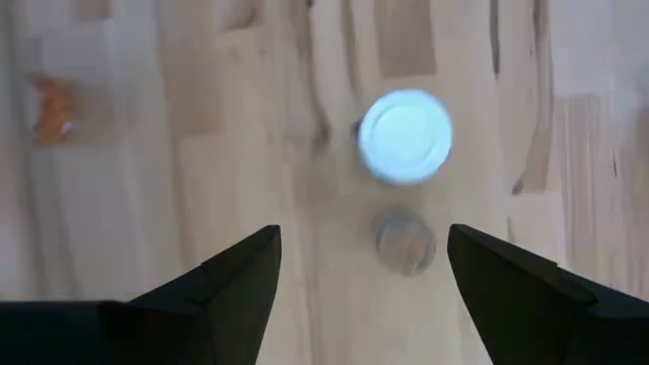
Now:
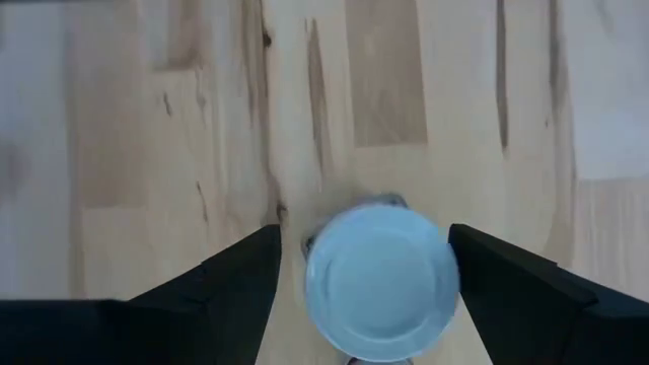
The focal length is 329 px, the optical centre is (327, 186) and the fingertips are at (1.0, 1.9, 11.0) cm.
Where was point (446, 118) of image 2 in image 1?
[451, 52]
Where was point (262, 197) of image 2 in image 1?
[311, 120]
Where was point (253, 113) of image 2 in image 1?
[301, 55]
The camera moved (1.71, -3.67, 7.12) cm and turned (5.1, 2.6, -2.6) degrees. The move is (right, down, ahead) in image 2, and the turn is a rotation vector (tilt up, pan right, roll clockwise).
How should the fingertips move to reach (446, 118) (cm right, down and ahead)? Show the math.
Same point in image 1: (451, 52)
Lens distortion: small
With the camera's turn undone = (451, 52) rotated by (-5.1, -2.6, 2.6) degrees = (436, 92)
Shift in y = 92 - 118 = -26 px
Pixels from centre = 92 - 186 = -94 px
Depth = (focal length · move down - pixels from centre · move ahead) / shift = (329 · (-3.67) - (-94) · 7.12) / (-26) = (-1207.43 - (-669.28)) / (-26) = -538.15 / (-26) = 20.7 cm
Right of the camera = (x - centre x) · depth / focal length = (446 - 327) · 20.7 / 329 = 7.5 cm
Down from the camera = (y - centre y) · depth / focal length = (118 - 186) · 20.7 / 329 = -4.3 cm
Offset = (right, down, depth) - fingertips = (7.5, -4.3, 20.7) - (1.0, 1.9, 11.0) = (6.5, -6.2, 9.7) cm
Between the fingers? no
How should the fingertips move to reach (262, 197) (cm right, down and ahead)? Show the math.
Same point in image 1: (311, 120)
Lens distortion: small
With the camera's turn undone = (311, 120) rotated by (-5.1, -2.6, 2.6) degrees = (299, 149)
Shift in y = 149 - 197 = -48 px
Pixels from centre = 149 - 186 = -37 px
Depth = (focal length · move down - pixels from centre · move ahead) / shift = (329 · (-3.67) - (-37) · 7.12) / (-48) = (-1207.43 - (-263.44)) / (-48) = -943.99 / (-48) = 19.7 cm
Right of the camera = (x - centre x) · depth / focal length = (262 - 327) · 19.7 / 329 = -3.9 cm
Down from the camera = (y - centre y) · depth / focal length = (197 - 186) · 19.7 / 329 = 0.7 cm
Offset = (right, down, depth) - fingertips = (-3.9, 0.7, 19.7) - (1.0, 1.9, 11.0) = (-4.9, -1.2, 8.7) cm
Between the fingers? no
